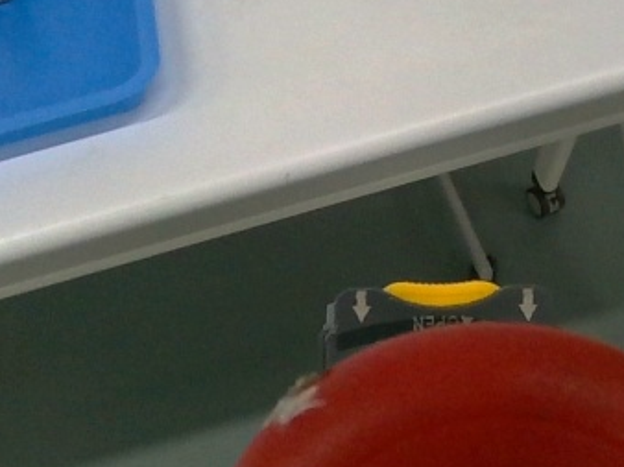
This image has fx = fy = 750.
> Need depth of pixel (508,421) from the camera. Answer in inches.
Approximately 2.4 inches.
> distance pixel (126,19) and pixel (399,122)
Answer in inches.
Around 10.0 inches.
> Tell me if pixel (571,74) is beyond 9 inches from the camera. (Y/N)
Y.
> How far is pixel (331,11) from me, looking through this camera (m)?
I'd estimate 0.566 meters.
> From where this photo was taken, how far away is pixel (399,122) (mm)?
Around 483 millimeters.
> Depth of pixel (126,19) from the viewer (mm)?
Maybe 599 millimeters.
